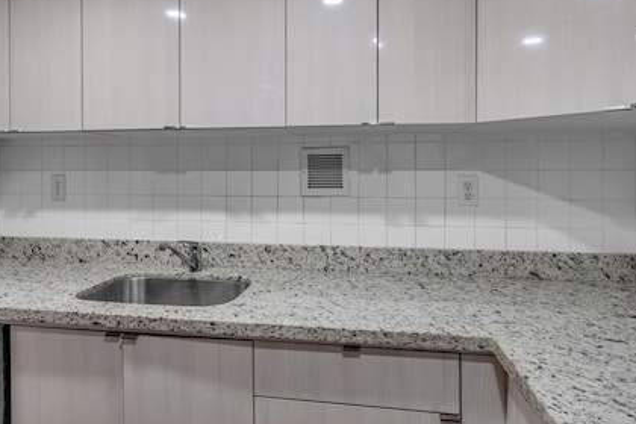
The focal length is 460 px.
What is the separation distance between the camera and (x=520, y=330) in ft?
4.29

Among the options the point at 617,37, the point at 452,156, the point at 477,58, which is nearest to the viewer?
the point at 617,37

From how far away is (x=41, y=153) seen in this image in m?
2.12

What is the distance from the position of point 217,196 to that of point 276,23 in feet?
2.63

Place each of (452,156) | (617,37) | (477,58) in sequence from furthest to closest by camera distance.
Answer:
(452,156) → (477,58) → (617,37)

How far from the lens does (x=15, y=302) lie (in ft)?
4.81

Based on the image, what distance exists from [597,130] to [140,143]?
189cm

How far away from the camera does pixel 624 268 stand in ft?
6.02

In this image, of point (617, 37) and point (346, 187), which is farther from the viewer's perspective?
point (346, 187)

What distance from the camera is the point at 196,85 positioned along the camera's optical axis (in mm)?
1688

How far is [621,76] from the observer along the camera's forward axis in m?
1.28

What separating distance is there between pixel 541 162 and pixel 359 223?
29.4 inches

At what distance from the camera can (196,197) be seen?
2059 millimetres

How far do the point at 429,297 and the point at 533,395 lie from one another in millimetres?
645

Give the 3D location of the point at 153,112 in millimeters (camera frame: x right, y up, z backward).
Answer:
(-635, 383, -1716)

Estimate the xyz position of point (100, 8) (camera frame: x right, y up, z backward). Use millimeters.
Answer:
(-856, 801, -1706)

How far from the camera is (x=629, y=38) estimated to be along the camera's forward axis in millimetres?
1261

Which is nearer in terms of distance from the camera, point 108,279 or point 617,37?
point 617,37

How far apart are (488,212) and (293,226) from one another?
31.4 inches

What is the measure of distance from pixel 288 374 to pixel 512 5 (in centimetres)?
133

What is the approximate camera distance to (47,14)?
1733 millimetres

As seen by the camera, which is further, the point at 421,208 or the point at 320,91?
the point at 421,208

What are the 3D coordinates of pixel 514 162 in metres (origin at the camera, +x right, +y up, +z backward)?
(0.77, 0.20, -1.89)
